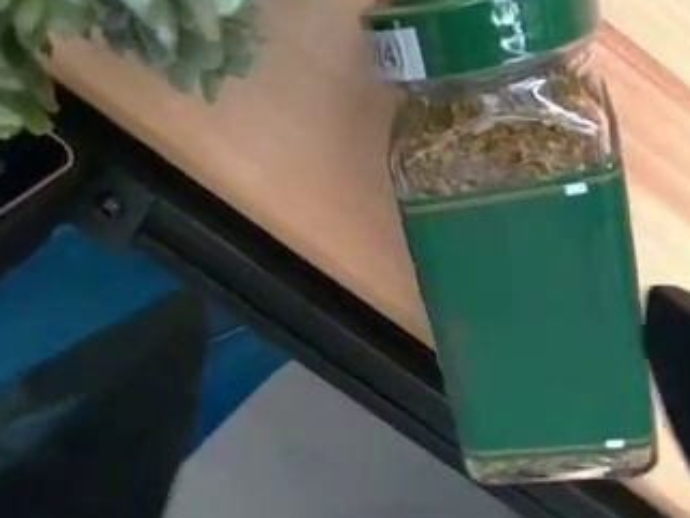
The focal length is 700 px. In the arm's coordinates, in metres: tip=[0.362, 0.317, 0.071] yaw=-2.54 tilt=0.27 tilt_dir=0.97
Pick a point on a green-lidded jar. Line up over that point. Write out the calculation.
Green-lidded jar: pixel (506, 155)
Spot straight below the gripper: (458, 243)
Error right in the picture ≈ 0.007 m
Error up in the picture ≈ 0.017 m
Picture right, in the arm's axes = (cos(yaw), sin(yaw)) = (cos(-2.54), sin(-2.54)) = (-0.824, -0.566)
Picture up, in the arm's axes = (-sin(yaw), cos(yaw)) = (0.566, -0.824)
Move = error right · picture right + error up · picture up = 0.007 · (-0.824, -0.566) + 0.017 · (0.566, -0.824) = (0.004, -0.018) m
Goal = tip + move = (0.362, 0.317) + (0.004, -0.018) = (0.366, 0.299) m
Length of the move = √(0.004² + (-0.018)²) = 0.018 m
Lined up before moving (within 0.02 m)? 0.018 < 0.02, so yes
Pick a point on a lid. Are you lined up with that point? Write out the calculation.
Lid: pixel (482, 16)
Spot straight below the gripper: (458, 243)
Error right in the picture ≈ 0.000 m
Error up in the picture ≈ 0.041 m
Picture right, in the arm's axes = (cos(yaw), sin(yaw)) = (cos(-2.54), sin(-2.54)) = (-0.824, -0.566)
Picture up, in the arm's axes = (-sin(yaw), cos(yaw)) = (0.566, -0.824)
Move = error right · picture right + error up · picture up = 0.000 · (-0.824, -0.566) + 0.041 · (0.566, -0.824) = (0.023, -0.034) m
Goal = tip + move = (0.362, 0.317) + (0.023, -0.034) = (0.385, 0.283) m
Length of the move = √(0.023² + (-0.034)²) = 0.041 m
Lined up (within 0.02 m)? 0.041 ≥ 0.02, so no
